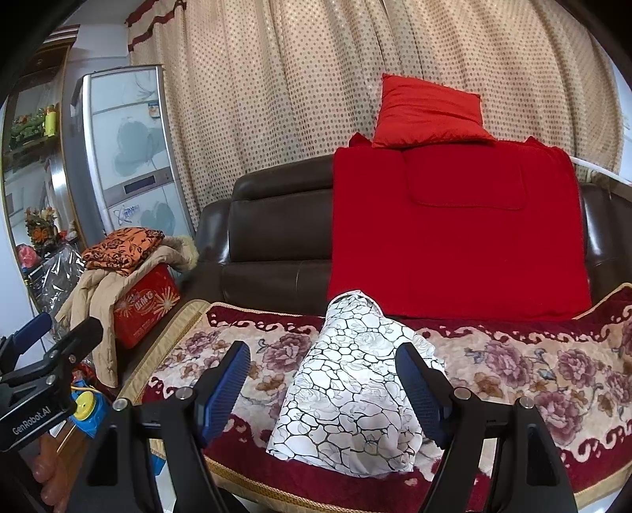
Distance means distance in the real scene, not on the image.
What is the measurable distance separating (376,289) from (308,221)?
323mm

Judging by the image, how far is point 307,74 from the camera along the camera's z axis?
741mm

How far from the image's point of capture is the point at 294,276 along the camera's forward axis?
785mm

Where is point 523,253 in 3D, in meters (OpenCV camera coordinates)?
(0.596, -0.072, 0.524)

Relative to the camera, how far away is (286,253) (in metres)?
0.851

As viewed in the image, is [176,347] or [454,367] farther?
[176,347]

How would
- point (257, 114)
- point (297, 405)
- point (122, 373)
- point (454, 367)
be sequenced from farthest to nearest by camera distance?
1. point (257, 114)
2. point (122, 373)
3. point (454, 367)
4. point (297, 405)

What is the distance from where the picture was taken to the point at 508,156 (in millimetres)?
523

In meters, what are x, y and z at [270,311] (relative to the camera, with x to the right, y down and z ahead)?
(-0.166, 0.115, 0.805)

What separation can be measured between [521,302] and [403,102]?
0.772m

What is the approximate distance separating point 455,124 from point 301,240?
2.183ft

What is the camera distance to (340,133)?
0.858m

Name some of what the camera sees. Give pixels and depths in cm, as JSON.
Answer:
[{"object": "red blanket", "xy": [454, 229], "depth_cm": 61.6}]

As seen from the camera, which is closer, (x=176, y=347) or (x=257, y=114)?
(x=176, y=347)

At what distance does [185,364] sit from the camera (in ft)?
1.990

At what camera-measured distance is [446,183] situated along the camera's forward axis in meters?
0.620

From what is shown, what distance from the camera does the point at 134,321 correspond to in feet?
2.027

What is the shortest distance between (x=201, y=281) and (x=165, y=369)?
0.419m
